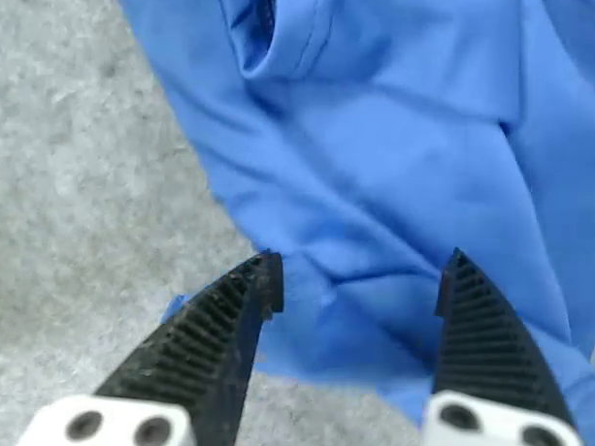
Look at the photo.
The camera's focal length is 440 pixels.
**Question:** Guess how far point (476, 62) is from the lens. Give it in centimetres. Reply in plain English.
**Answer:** Close to 15.1 cm.

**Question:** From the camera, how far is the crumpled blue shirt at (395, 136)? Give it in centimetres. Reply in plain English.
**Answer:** Its depth is about 16.2 cm.

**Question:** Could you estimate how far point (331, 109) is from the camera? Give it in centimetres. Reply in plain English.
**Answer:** I'd estimate 16.4 cm.

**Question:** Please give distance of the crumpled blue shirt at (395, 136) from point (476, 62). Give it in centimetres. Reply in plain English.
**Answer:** About 3.6 cm, straight-line.

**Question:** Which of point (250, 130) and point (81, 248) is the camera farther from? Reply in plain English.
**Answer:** It would be point (81, 248).

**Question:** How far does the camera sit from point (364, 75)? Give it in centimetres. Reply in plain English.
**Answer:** 15.8 cm.

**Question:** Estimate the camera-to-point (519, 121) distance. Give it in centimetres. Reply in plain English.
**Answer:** I'd estimate 15.7 cm.

